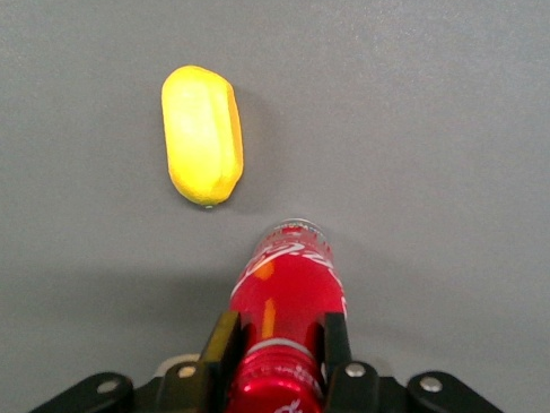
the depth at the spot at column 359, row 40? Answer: 0.275m
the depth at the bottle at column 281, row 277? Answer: 0.164m
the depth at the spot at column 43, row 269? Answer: 0.304m
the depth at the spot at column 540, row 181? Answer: 0.283m
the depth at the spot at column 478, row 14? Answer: 0.269m
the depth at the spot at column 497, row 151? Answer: 0.281m
